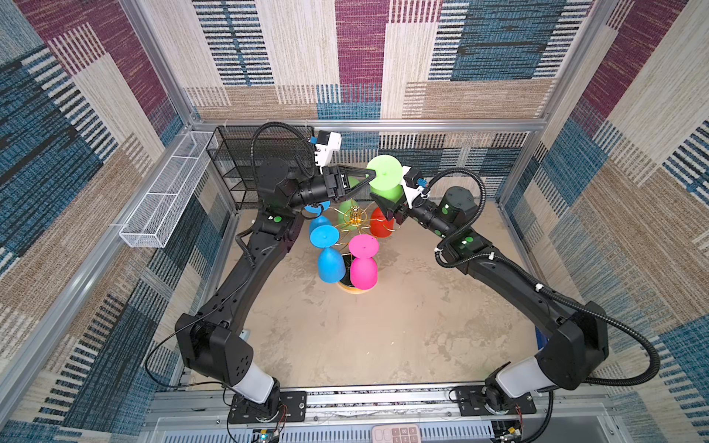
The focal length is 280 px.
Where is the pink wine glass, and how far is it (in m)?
(363, 246), 0.710 m
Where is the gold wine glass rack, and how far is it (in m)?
(353, 224), 0.777 m
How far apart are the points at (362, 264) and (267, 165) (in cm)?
38.3
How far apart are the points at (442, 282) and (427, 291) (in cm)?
6.6
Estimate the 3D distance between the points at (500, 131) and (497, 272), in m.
0.709
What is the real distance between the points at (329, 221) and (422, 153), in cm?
49.0
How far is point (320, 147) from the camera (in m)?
0.579
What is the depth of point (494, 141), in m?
1.050
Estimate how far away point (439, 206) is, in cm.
57.8
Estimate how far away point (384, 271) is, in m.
1.025
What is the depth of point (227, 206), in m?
1.218
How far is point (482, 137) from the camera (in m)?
1.036
